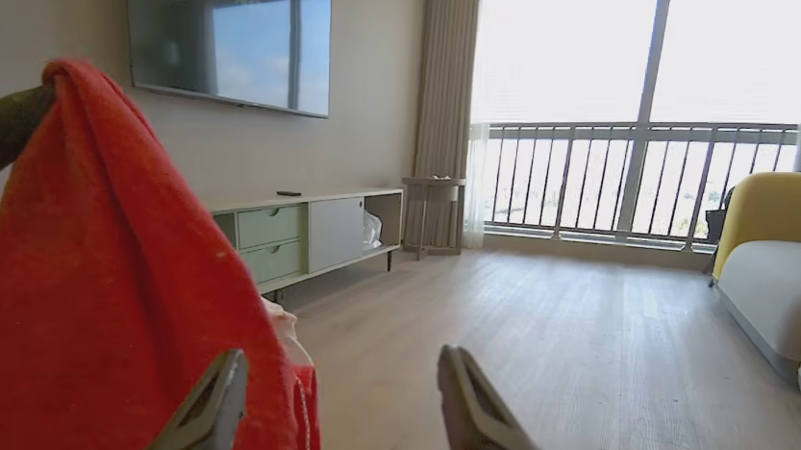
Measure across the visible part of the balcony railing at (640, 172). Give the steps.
Physical size ≈ 68.1 cm
Edge pixels: (640, 128), (640, 239)
Apparent size = 239 - 128 = 111 px
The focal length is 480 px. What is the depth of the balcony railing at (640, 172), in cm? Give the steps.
Depth = focal length · physical size / apparent size = 480 · 68.1 / 111 = 294.5 cm
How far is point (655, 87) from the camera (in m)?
2.764
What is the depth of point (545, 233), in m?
3.194
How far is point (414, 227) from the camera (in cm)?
320.8
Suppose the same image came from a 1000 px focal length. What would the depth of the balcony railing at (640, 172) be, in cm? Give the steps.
Depth = focal length · physical size / apparent size = 1000 · 68.1 / 111 = 613.5 cm
